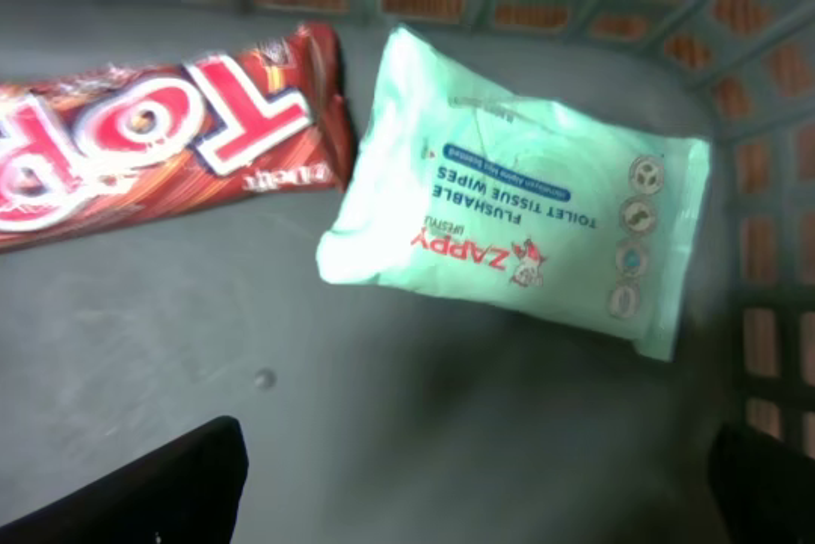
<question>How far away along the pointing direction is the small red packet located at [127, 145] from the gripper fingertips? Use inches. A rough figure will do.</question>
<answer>About 3 inches.</answer>
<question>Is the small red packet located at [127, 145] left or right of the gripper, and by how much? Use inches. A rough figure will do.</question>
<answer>Left 4 inches.</answer>
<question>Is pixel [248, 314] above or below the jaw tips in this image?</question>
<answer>Above.</answer>
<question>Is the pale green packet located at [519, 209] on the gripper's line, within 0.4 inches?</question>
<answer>No.</answer>
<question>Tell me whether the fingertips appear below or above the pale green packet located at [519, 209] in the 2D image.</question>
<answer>Below.</answer>
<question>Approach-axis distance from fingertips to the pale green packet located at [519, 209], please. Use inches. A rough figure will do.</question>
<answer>About 4 inches.</answer>
